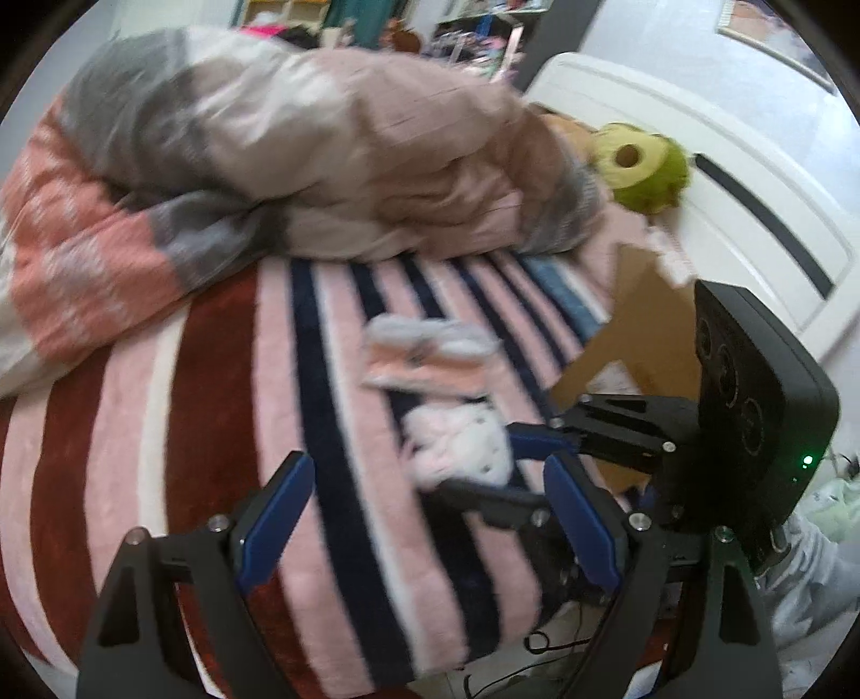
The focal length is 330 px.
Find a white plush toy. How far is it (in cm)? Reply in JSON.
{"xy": [464, 440], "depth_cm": 14.3}
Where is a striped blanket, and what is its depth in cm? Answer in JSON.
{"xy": [389, 588], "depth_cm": 17.2}
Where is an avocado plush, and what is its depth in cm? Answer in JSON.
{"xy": [646, 171], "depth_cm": 55.2}
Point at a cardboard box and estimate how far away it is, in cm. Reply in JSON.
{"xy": [646, 348], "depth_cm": 22.5}
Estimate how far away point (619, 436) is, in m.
0.14
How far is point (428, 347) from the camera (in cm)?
26.2
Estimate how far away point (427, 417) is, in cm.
15.5
